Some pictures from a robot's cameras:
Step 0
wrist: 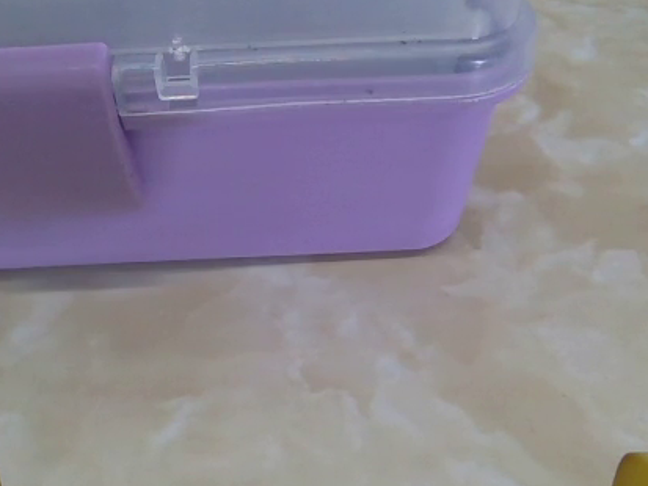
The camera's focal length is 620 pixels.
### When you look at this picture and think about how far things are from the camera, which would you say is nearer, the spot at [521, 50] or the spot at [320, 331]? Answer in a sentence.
Comparing the spot at [521, 50] with the spot at [320, 331], the nearer to the camera is the spot at [521, 50].

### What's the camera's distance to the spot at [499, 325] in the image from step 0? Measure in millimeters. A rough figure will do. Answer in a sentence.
The distance between the lens and the spot at [499, 325] in the image from step 0 is 195 millimetres.

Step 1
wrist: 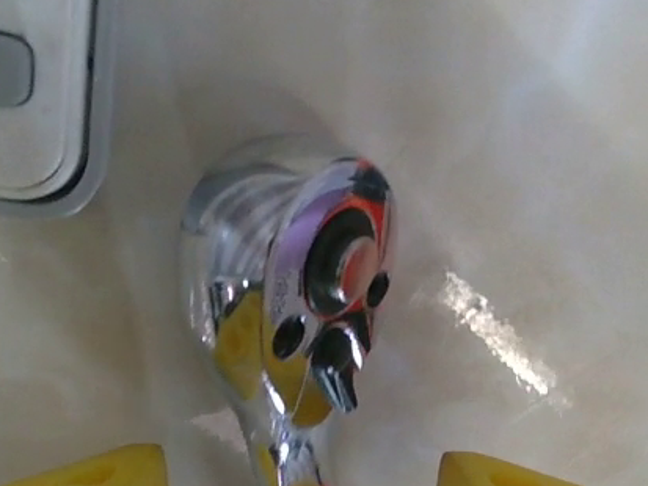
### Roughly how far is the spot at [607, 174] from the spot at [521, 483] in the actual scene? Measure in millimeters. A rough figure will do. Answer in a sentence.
The vector from the spot at [607, 174] to the spot at [521, 483] has a length of 48 millimetres.

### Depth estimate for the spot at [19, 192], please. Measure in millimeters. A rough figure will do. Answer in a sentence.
From the viewpoint of this photo, the spot at [19, 192] is 68 millimetres away.

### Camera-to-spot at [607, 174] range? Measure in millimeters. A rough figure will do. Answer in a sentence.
Judging by eye, the spot at [607, 174] is 97 millimetres from the camera.

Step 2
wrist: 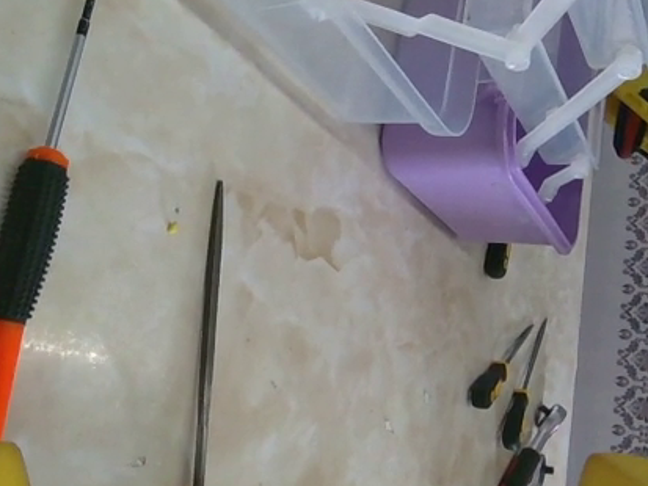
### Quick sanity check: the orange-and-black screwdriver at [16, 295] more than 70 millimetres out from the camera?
Yep.

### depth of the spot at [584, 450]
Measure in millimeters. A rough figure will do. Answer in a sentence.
In camera coordinates, the spot at [584, 450] has a depth of 774 millimetres.

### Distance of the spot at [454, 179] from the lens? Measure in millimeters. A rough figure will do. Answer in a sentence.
The range from the camera to the spot at [454, 179] is 316 millimetres.

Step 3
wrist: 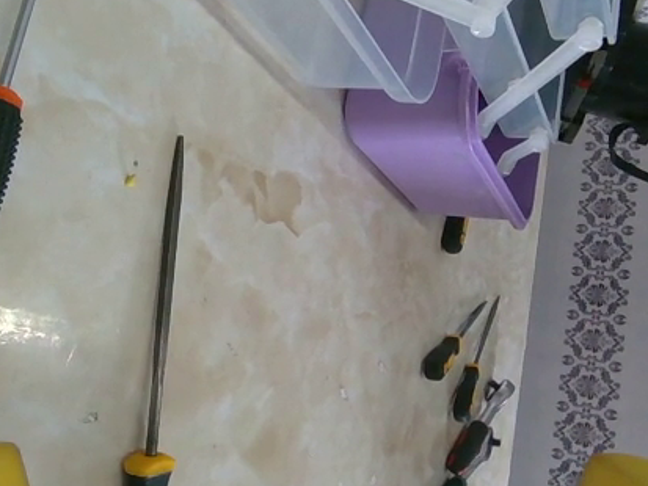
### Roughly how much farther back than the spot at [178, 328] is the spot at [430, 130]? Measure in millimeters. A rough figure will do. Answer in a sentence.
Behind the spot at [178, 328], at a greater camera distance, sits the spot at [430, 130], by 72 millimetres.

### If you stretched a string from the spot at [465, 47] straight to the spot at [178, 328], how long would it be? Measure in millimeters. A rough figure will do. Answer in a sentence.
distance from the spot at [465, 47] to the spot at [178, 328] is roughly 160 millimetres

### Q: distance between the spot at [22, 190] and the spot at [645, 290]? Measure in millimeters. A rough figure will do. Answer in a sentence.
The spot at [22, 190] and the spot at [645, 290] are 789 millimetres apart.

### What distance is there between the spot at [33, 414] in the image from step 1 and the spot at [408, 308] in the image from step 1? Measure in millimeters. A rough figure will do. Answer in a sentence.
The direct distance between the spot at [33, 414] in the image from step 1 and the spot at [408, 308] in the image from step 1 works out to 59 millimetres.

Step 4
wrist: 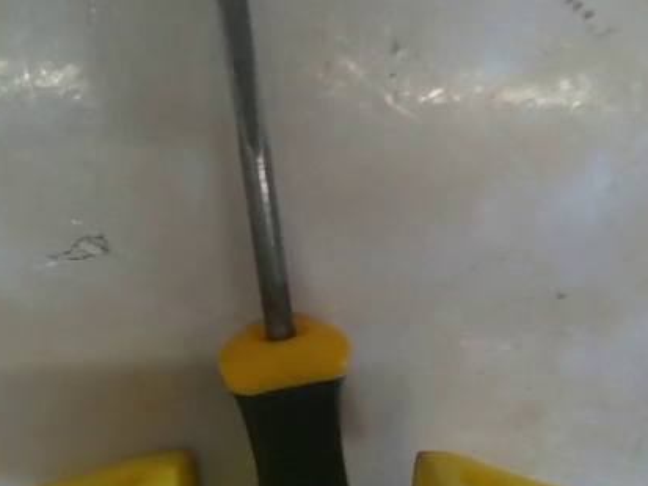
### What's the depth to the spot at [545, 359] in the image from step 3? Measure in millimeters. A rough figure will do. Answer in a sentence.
The distance between the lens and the spot at [545, 359] in the image from step 3 is 814 millimetres.

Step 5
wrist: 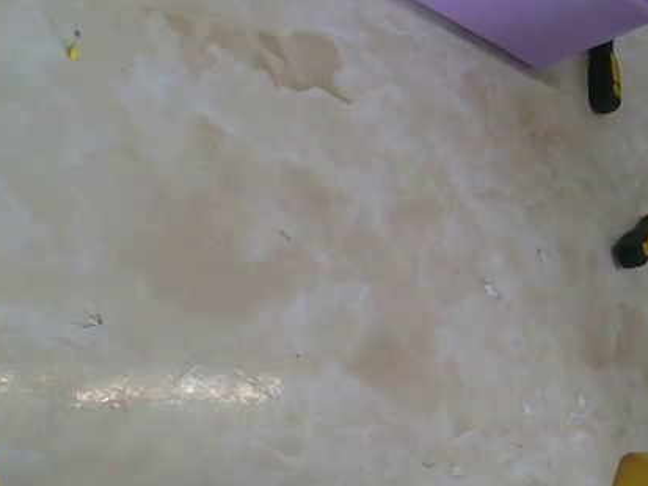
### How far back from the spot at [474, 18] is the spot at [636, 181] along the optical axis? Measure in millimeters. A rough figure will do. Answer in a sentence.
Depth-wise, the spot at [636, 181] exceeds the spot at [474, 18] by 107 millimetres.

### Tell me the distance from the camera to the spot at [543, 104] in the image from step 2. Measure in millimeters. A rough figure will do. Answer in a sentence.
The distance between the camera and the spot at [543, 104] in the image from step 2 comes out to 262 millimetres.

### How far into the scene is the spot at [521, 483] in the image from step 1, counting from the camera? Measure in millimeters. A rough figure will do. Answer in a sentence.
The distance between the camera and the spot at [521, 483] in the image from step 1 comes out to 80 millimetres.

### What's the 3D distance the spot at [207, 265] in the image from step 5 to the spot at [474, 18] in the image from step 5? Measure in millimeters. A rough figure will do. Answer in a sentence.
Measured point to point, the spot at [207, 265] in the image from step 5 and the spot at [474, 18] in the image from step 5 are 189 millimetres apart.

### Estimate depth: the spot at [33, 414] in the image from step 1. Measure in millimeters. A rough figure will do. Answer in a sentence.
From the lens, the spot at [33, 414] in the image from step 1 is about 90 millimetres away.

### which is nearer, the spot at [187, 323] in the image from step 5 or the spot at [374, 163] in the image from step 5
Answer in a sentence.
Of the spot at [187, 323] in the image from step 5 and the spot at [374, 163] in the image from step 5, the lower depth value goes to the spot at [187, 323] in the image from step 5.

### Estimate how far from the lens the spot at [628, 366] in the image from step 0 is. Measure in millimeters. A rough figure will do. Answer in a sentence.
The camera sees the spot at [628, 366] in the image from step 0 at a depth of 186 millimetres.

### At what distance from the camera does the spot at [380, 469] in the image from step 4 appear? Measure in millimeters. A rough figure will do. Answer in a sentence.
The depth of the spot at [380, 469] in the image from step 4 is 97 millimetres.

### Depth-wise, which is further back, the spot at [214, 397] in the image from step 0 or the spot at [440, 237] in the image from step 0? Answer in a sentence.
When the spot at [214, 397] in the image from step 0 and the spot at [440, 237] in the image from step 0 are compared by camera distance, the farther is the spot at [440, 237] in the image from step 0.

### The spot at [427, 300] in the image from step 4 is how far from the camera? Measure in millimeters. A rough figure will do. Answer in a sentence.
From the lens, the spot at [427, 300] in the image from step 4 is about 91 millimetres away.

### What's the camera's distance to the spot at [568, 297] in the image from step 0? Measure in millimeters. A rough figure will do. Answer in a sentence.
The distance between the lens and the spot at [568, 297] in the image from step 0 is 203 millimetres.

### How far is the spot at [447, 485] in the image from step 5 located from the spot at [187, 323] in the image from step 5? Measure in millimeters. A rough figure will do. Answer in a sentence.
The spot at [187, 323] in the image from step 5 lies at a distance from the spot at [447, 485] in the image from step 5 of about 123 millimetres.

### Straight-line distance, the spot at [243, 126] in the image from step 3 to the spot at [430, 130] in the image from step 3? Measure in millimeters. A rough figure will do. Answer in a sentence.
A straight line from the spot at [243, 126] in the image from step 3 to the spot at [430, 130] in the image from step 3 would be 95 millimetres long.

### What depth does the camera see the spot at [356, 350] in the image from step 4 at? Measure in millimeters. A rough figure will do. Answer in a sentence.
The spot at [356, 350] in the image from step 4 lies at roughly 91 millimetres from the camera.

